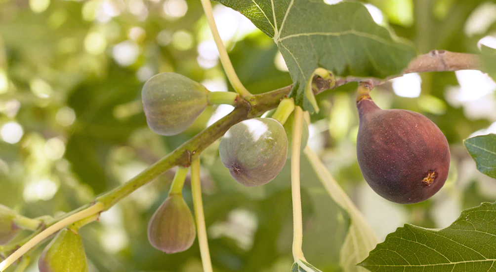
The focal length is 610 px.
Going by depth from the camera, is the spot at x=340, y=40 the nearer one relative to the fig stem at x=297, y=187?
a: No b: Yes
b
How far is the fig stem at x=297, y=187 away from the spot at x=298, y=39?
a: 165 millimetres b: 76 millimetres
b
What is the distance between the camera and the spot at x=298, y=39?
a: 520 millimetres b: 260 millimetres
b
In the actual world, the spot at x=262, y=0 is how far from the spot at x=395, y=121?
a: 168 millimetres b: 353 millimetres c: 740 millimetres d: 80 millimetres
d
